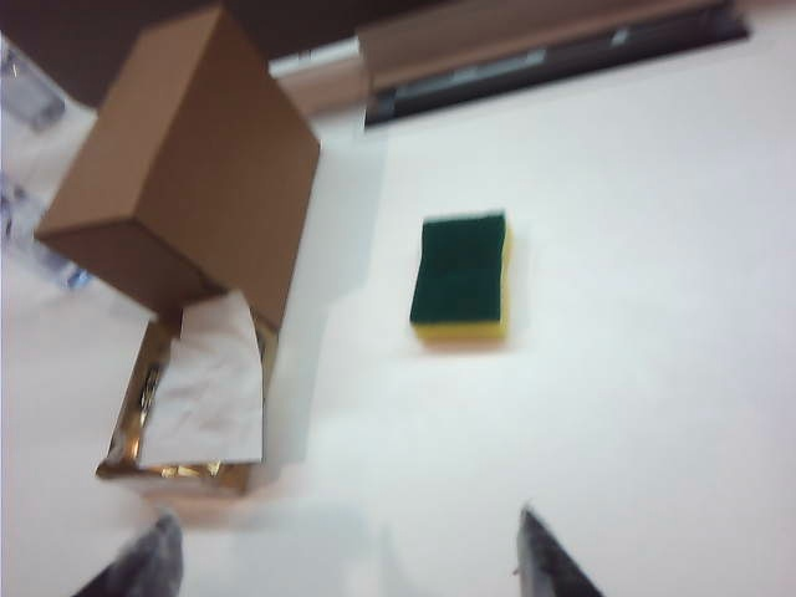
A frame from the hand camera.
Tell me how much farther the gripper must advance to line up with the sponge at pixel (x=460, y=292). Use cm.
30.5

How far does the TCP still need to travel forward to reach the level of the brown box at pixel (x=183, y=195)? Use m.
0.319

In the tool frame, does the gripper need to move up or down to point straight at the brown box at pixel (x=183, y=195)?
down

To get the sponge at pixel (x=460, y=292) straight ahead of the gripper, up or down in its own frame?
down

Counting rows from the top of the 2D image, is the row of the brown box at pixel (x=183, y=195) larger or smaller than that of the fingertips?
smaller

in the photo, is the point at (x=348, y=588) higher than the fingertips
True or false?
false

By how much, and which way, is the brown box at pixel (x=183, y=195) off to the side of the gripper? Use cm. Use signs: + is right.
-15.7

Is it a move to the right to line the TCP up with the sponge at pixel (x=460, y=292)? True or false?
true

